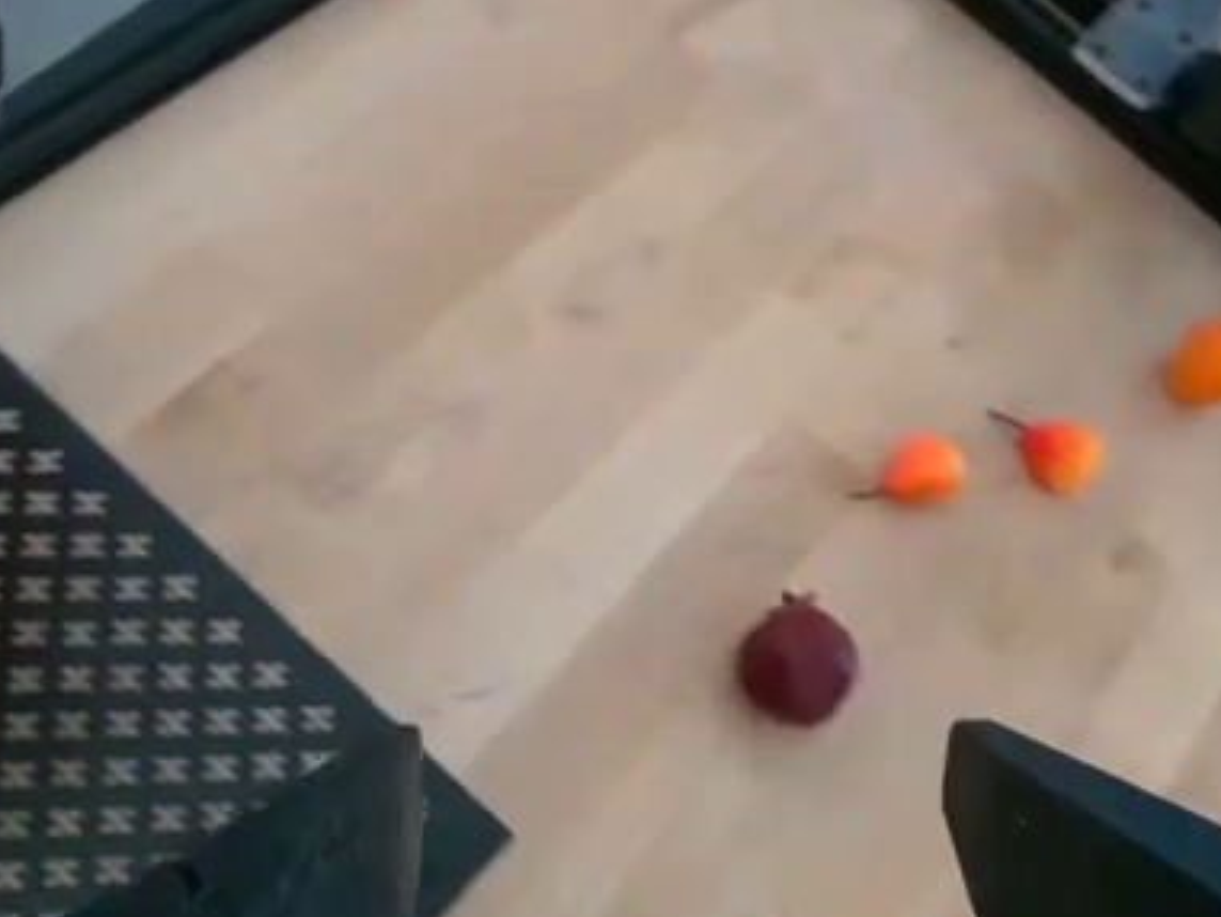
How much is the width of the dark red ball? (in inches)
approx. 1.8 inches
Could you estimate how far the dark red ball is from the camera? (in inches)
approx. 15.6 inches
